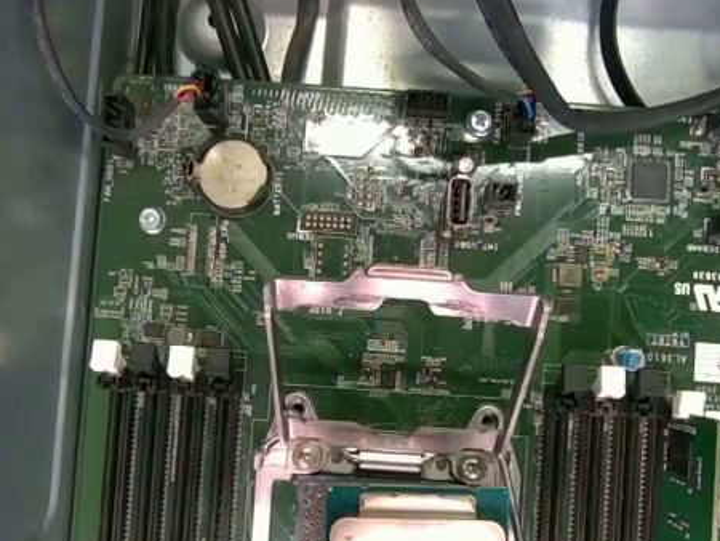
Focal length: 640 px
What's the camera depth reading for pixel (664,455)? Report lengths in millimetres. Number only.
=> 169
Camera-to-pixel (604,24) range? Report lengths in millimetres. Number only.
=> 202
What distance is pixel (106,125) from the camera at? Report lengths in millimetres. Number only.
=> 175
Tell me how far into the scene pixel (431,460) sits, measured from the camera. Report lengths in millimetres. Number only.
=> 167
